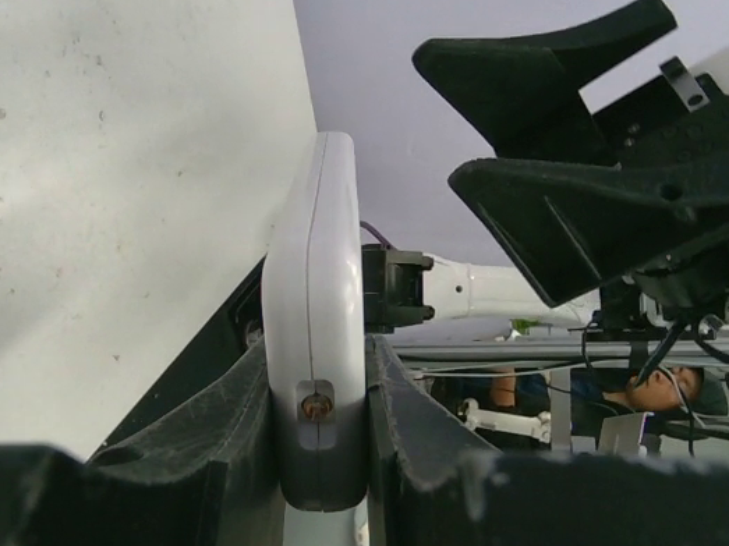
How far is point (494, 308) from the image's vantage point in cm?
57.9

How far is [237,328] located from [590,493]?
513 mm

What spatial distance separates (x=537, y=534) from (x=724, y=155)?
0.24 metres

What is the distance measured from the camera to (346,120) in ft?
2.74

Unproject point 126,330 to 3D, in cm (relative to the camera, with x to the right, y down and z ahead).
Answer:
(-15.4, 3.7, 38.5)

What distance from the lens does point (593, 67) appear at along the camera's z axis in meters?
0.29

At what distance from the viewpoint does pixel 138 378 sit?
394 mm

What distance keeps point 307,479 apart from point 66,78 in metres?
0.32

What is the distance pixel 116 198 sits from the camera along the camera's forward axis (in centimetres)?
38.0

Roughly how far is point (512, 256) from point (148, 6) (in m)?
0.33

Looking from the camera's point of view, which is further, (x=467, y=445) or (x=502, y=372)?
(x=502, y=372)

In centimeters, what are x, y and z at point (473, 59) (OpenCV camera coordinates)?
(4.9, -9.6, 27.1)

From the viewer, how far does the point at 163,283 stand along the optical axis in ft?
1.40

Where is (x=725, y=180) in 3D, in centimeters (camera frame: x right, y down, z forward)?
(13.3, -3.4, 22.3)

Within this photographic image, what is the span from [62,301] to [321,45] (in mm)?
568

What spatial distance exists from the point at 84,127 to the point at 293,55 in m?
0.39

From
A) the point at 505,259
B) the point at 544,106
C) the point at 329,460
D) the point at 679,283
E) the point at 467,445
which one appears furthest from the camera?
the point at 505,259

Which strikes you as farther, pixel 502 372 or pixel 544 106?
pixel 502 372

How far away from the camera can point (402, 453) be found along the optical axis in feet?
0.25

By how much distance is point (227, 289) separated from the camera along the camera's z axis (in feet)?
1.71

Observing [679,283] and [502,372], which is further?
[502,372]

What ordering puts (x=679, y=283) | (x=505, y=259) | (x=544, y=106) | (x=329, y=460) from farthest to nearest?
(x=505, y=259) > (x=679, y=283) > (x=544, y=106) > (x=329, y=460)

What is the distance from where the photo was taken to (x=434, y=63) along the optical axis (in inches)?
10.58
